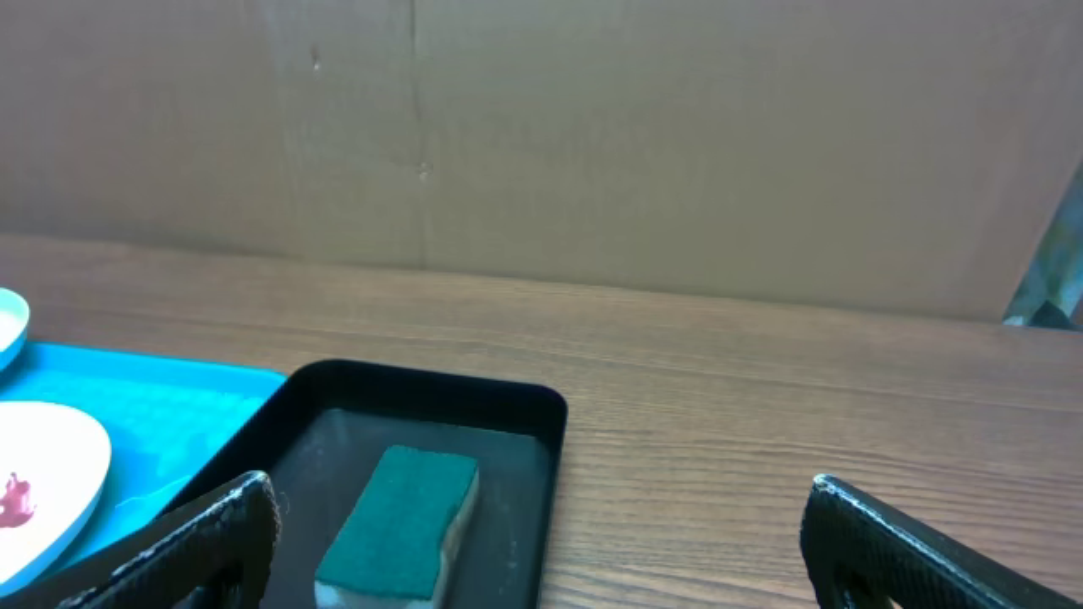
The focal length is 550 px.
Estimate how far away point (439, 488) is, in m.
0.298
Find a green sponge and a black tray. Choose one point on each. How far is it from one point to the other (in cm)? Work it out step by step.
Green sponge: pixel (384, 567), depth ≈ 25.2 cm
Black tray: pixel (351, 408), depth ≈ 39.4 cm
Difference in the image plane ≈ 7.8 cm
Depth difference = 39.4 − 25.2 = 14.2 cm
Total distance = √(difference in the image plane² + depth difference²) = √(7.8² + 14.2²) = 16.2 cm
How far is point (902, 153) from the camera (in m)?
0.513
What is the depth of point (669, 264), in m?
0.593
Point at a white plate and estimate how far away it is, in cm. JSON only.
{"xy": [54, 440], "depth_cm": 33.9}
